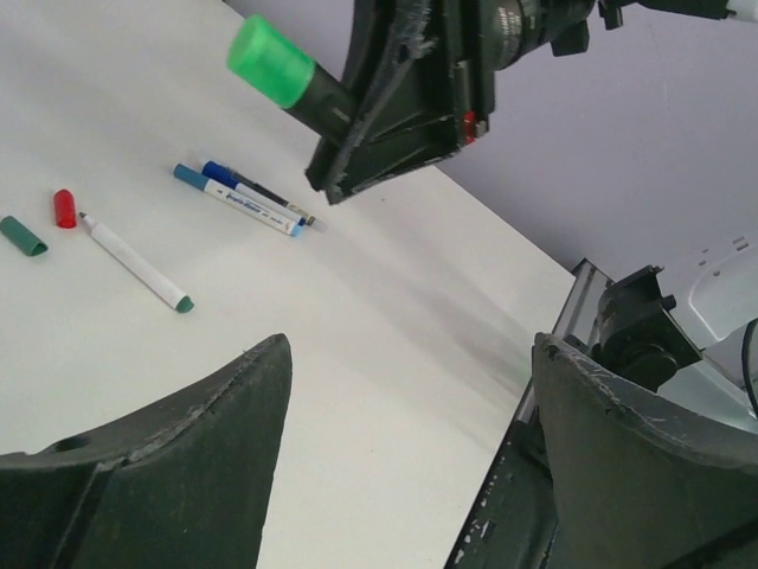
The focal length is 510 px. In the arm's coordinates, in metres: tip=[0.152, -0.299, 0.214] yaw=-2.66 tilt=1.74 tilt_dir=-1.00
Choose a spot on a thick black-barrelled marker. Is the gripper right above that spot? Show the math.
Thick black-barrelled marker: at (265, 59)
Going straight down, the gripper lands: below the picture
Error right in the picture ≈ -0.077 m
Error up in the picture ≈ 0.120 m
Picture right, in the arm's axes = (cos(yaw), sin(yaw)) = (cos(-2.66), sin(-2.66)) = (-0.886, -0.463)
Picture up, in the arm's axes = (-sin(yaw), cos(yaw)) = (0.463, -0.886)
Move = error right × picture right + error up × picture up = -0.077 × (-0.886, -0.463) + 0.120 × (0.463, -0.886) = (0.124, -0.071) m
Goal = tip + move = (0.152, -0.299) + (0.124, -0.071) = (0.276, -0.370) m
Length of the move = √(0.124² + (-0.071)²) = 0.143 m
Lined up (within 0.02 m)? 0.143 ≥ 0.02, so no
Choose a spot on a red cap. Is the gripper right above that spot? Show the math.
Red cap: at (64, 202)
Going straight down, the gripper lands: below the picture
Error right in the picture ≈ -0.189 m
Error up in the picture ≈ 0.219 m
Picture right, in the arm's axes = (cos(yaw), sin(yaw)) = (cos(-2.66), sin(-2.66)) = (-0.886, -0.463)
Picture up, in the arm's axes = (-sin(yaw), cos(yaw)) = (0.463, -0.886)
Move = error right × picture right + error up × picture up = -0.189 × (-0.886, -0.463) + 0.219 × (0.463, -0.886) = (0.269, -0.107) m
Goal = tip + move = (0.152, -0.299) + (0.269, -0.107) = (0.421, -0.406) m
Length of the move = √(0.269² + (-0.107)²) = 0.289 m
Lined up (within 0.02 m)? 0.289 ≥ 0.02, so no
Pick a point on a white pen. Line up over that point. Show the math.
White pen: at (172, 295)
Going straight down, the gripper lands: below the picture
Error right in the picture ≈ -0.094 m
Error up in the picture ≈ 0.170 m
Picture right, in the arm's axes = (cos(yaw), sin(yaw)) = (cos(-2.66), sin(-2.66)) = (-0.886, -0.463)
Picture up, in the arm's axes = (-sin(yaw), cos(yaw)) = (0.463, -0.886)
Move = error right × picture right + error up × picture up = -0.094 × (-0.886, -0.463) + 0.170 × (0.463, -0.886) = (0.162, -0.107) m
Goal = tip + move = (0.152, -0.299) + (0.162, -0.107) = (0.314, -0.406) m
Length of the move = √(0.162² + (-0.107)²) = 0.194 m
Lined up before moving (within 0.02 m)? 0.194 ≥ 0.02, so no
